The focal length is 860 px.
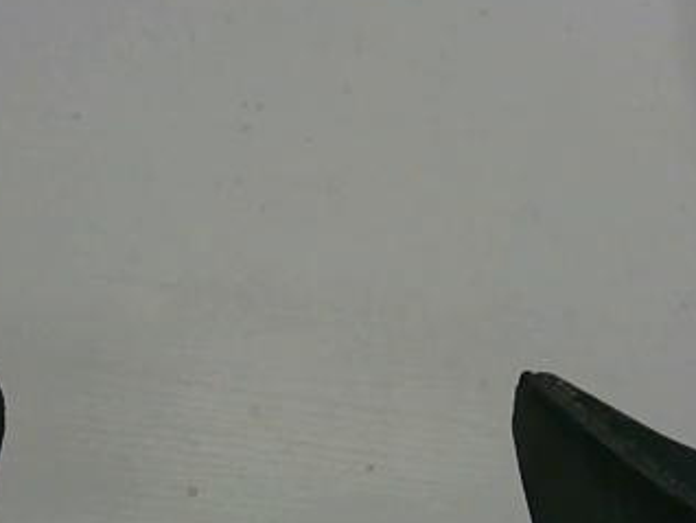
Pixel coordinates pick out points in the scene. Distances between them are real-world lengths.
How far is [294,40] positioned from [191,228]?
12.8 cm

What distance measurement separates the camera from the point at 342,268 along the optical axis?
1.412ft

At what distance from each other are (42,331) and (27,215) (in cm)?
5.6

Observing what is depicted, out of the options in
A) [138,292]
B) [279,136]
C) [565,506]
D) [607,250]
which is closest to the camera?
[565,506]

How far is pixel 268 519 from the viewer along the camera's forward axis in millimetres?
375

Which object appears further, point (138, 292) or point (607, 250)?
point (607, 250)

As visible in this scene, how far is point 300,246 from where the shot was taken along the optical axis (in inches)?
16.81

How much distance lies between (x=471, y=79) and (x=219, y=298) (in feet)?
0.668

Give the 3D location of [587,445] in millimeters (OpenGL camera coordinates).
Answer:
(32, -25, -116)

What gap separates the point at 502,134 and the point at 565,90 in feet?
0.191

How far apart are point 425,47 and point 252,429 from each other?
24.4 cm

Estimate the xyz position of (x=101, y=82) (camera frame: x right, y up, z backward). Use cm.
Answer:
(-12.2, 8.9, -42.0)

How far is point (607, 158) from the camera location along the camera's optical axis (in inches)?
20.23

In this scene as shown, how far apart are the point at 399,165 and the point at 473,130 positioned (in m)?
0.054

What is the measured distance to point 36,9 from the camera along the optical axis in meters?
0.422

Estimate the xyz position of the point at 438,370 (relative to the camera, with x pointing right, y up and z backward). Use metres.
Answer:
(0.045, -0.055, -0.429)

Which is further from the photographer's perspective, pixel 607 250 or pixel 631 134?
pixel 631 134

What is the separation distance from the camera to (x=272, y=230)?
0.424m

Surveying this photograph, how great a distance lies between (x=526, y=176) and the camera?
489 millimetres

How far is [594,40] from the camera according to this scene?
0.543m

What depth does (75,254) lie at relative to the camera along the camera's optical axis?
0.385m

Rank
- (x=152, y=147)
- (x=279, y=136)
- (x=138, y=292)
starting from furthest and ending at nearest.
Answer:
(x=279, y=136), (x=152, y=147), (x=138, y=292)
